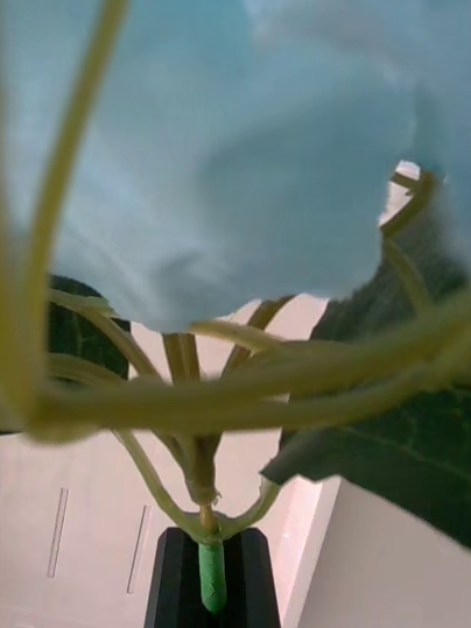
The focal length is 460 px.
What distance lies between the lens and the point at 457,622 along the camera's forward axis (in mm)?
360

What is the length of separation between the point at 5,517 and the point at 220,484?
6.19 inches

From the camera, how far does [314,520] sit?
29.6cm

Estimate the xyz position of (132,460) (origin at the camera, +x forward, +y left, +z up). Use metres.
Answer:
(0.315, 0.072, -0.102)

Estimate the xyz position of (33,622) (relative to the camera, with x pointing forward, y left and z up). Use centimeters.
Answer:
(32.8, 14.9, -22.8)

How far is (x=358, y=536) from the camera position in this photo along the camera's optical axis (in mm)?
344

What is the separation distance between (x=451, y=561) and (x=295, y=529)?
5.22 inches

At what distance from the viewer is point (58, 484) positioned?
0.32 metres

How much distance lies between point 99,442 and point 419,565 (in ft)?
0.84

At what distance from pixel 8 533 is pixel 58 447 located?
0.08 metres

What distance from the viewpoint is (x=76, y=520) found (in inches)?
12.72

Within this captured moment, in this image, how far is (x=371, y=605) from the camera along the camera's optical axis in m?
0.35

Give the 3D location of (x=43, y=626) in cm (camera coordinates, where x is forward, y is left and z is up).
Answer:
(32.8, 14.1, -23.1)

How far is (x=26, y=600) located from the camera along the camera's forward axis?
1.085ft

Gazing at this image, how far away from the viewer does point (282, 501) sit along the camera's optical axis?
1.065ft

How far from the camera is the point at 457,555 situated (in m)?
0.35

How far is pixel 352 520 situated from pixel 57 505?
215 mm

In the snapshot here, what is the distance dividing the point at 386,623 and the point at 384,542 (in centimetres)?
7.2
